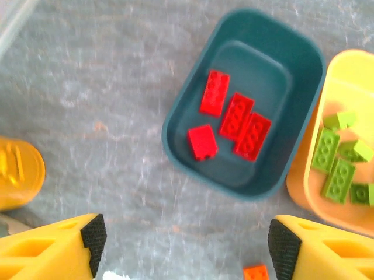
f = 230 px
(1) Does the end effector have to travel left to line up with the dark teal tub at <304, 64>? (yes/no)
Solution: no
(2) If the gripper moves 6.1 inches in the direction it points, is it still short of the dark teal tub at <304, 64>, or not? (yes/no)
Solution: yes
